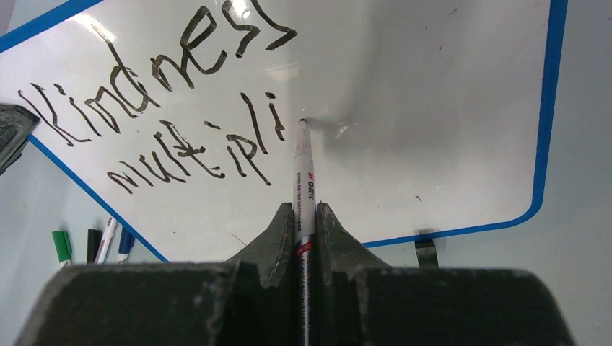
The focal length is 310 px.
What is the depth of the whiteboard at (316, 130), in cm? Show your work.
Real size ~ 30.2 cm
Opposite edges: (35, 130), (549, 130)
Size in pixels = 549 - 35 = 514 px
Depth = focal length * real size / size in pixels = 310 * 30.2 / 514 = 18.2 cm
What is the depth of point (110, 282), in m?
0.034
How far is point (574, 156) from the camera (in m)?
0.214
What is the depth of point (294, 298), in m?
0.098
